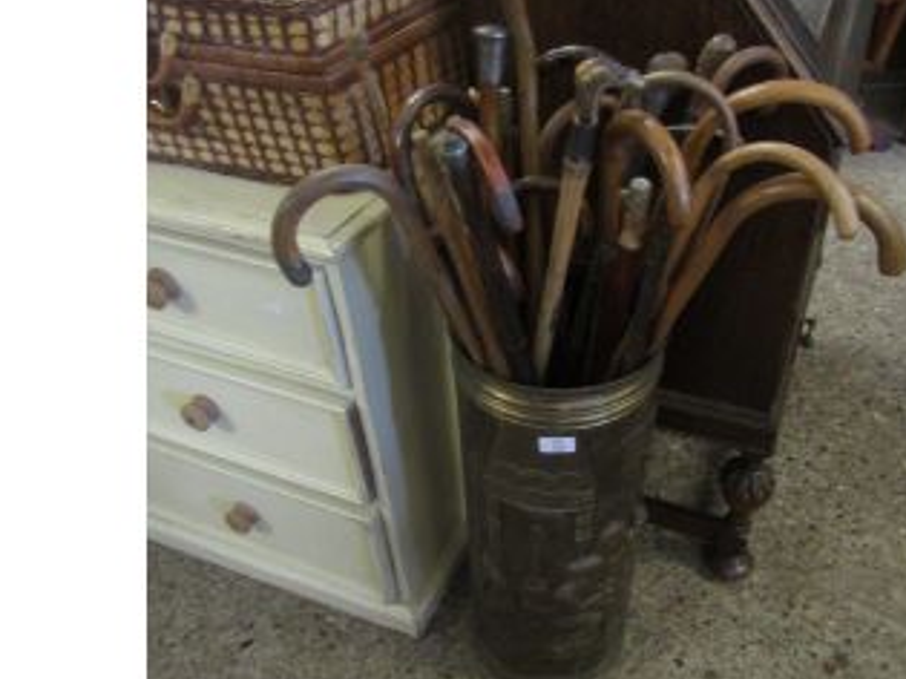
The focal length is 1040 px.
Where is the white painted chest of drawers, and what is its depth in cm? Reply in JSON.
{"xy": [297, 401], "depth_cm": 128.6}
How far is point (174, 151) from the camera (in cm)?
126.4
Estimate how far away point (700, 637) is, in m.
1.543
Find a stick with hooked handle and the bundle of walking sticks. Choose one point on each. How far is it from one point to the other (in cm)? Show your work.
Stick with hooked handle: at (401, 222), depth ≈ 102.1 cm
Bundle of walking sticks: at (585, 191), depth ≈ 105.1 cm
Gap in the image plane ≈ 18.5 cm
Depth gap = 105.1 − 102.1 = 3.0 cm
Distance = √(gap in the image plane² + depth gap²) = √(18.5² + 3.0²) = 18.7 cm
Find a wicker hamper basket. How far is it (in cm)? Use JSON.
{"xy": [286, 44], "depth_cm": 112.0}
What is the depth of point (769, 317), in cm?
138.7
